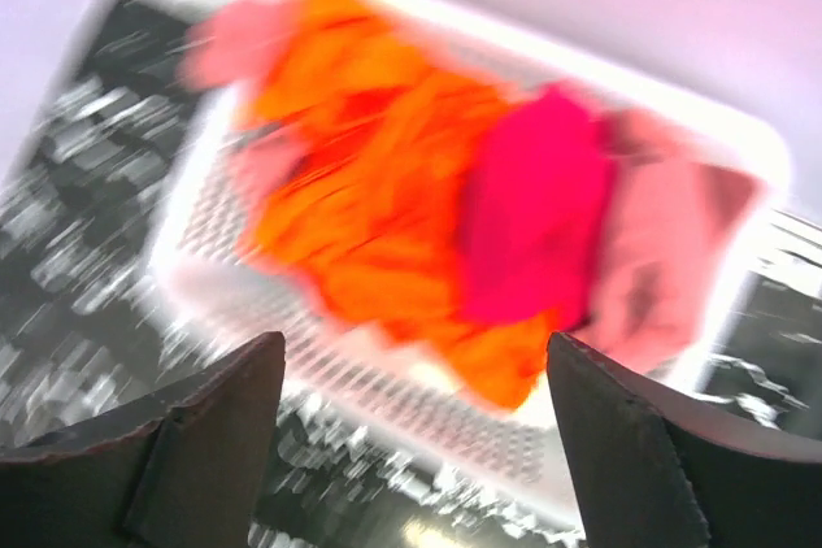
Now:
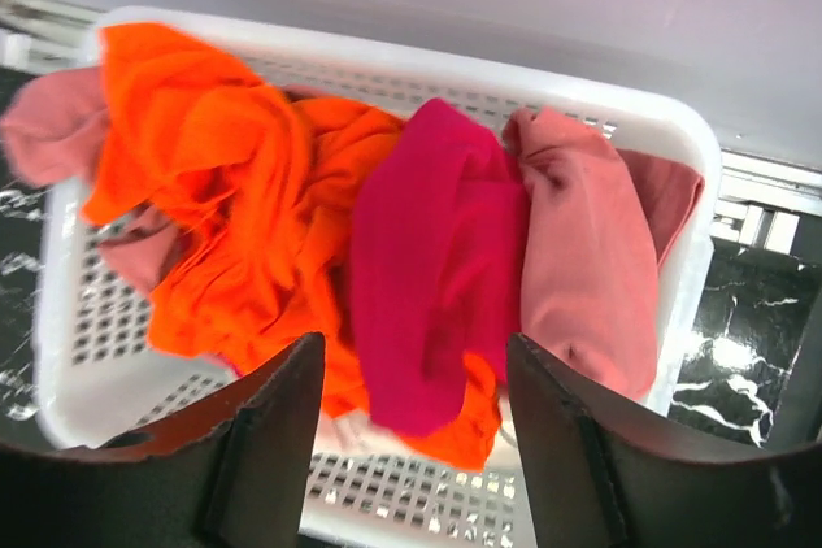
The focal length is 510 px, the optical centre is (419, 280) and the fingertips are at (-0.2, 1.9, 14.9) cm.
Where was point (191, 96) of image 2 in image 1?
[356, 40]
